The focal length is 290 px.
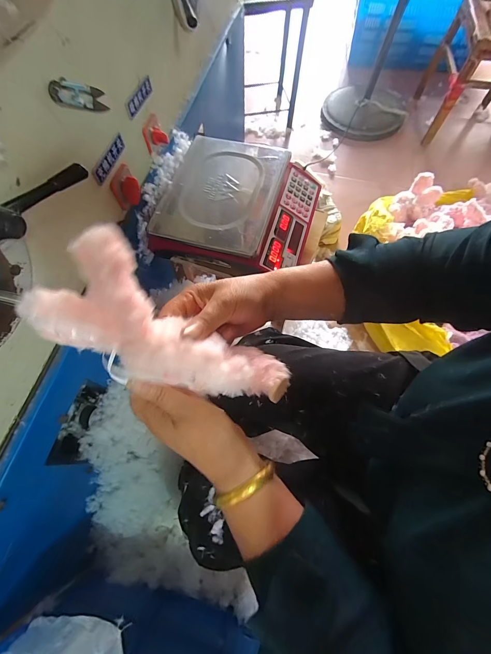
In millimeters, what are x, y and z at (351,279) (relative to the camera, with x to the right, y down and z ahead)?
(118, -53, 323)

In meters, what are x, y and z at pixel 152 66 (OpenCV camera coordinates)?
(-0.182, -0.507, 0.566)

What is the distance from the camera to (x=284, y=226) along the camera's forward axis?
622mm

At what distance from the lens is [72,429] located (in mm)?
593

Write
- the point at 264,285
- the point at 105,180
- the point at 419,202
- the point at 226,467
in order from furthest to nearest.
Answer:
the point at 419,202
the point at 105,180
the point at 264,285
the point at 226,467

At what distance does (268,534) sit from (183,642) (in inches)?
23.42

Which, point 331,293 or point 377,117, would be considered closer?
point 331,293

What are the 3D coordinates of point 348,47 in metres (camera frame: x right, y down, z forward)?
(0.565, -1.528, 1.592)

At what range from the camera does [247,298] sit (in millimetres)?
277

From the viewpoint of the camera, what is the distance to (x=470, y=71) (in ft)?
3.91

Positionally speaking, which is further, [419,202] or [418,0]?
[418,0]

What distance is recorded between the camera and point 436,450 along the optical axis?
202mm

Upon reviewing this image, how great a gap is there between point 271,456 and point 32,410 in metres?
0.62

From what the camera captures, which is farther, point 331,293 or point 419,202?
point 419,202

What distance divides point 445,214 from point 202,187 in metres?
0.98

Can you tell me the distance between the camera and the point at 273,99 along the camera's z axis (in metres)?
1.58

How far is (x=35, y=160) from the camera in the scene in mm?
368

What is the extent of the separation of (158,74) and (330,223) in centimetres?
77.0

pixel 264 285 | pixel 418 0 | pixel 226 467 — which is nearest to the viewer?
pixel 226 467

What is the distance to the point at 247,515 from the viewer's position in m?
0.24

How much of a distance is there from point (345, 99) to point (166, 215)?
1.50 m

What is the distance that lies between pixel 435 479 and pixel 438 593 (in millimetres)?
61

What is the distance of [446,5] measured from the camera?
1447 millimetres
